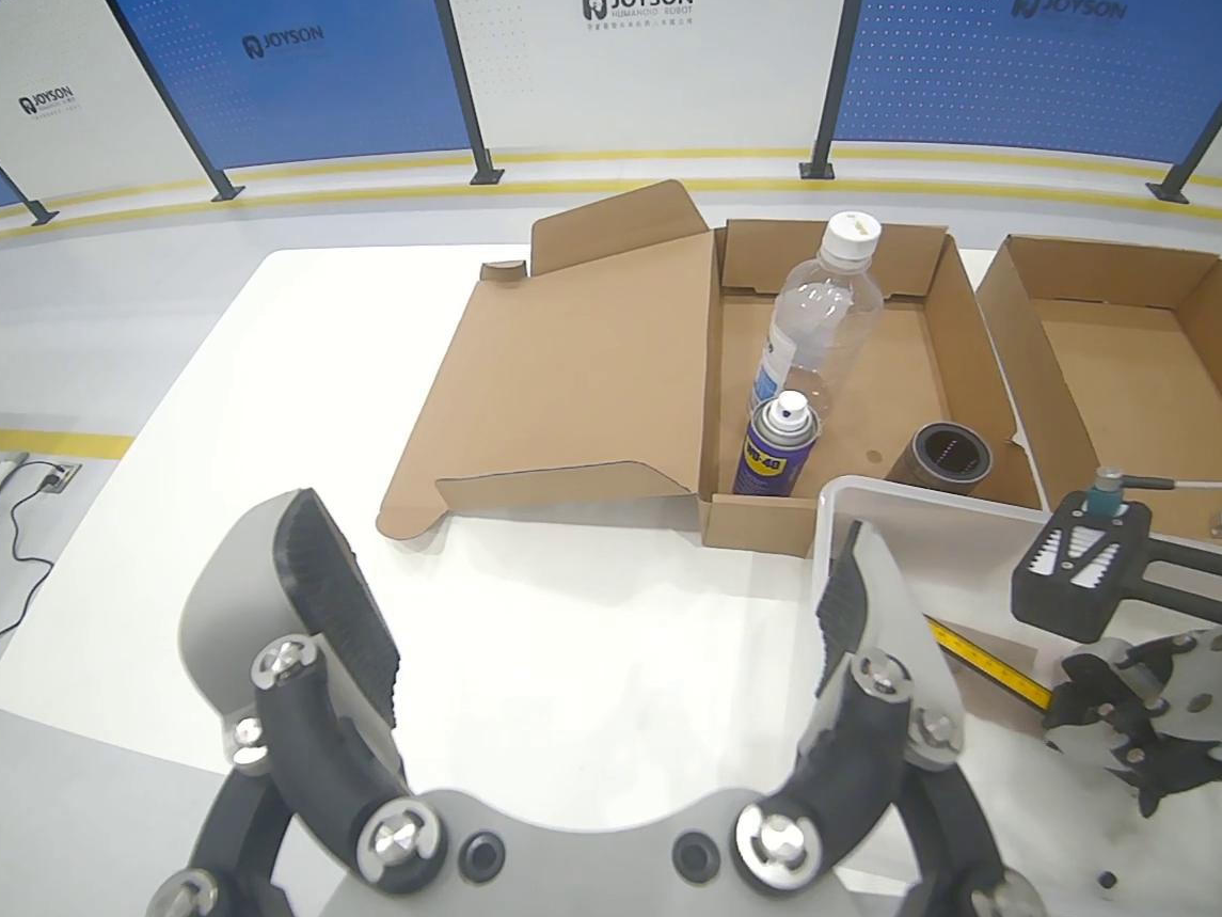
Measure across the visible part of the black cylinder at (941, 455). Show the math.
Real size ≈ 5.4 cm
Endpoints: (905, 447), (990, 468)
Apparent size = √((990 - 905)² + (468 - 447)²) = 88 px
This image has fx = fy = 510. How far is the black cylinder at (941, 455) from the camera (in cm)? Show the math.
Depth = focal length × real size / apparent size = 510 × 5.4 / 88 = 31.3 cm
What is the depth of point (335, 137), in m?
2.32
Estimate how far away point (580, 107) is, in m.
2.08
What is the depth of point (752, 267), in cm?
50.5
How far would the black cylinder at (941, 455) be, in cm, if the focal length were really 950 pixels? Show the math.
Depth = focal length × real size / apparent size = 950 × 5.4 / 88 = 58.3 cm
